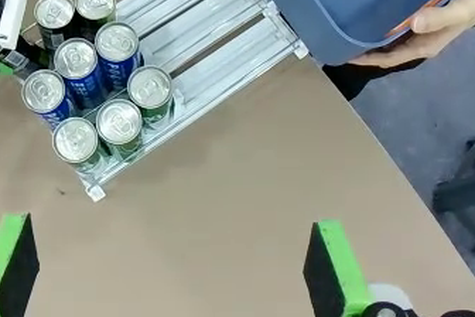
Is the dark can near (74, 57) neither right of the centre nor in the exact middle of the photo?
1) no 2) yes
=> 2
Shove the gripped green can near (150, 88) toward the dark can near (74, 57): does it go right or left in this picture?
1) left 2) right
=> 1
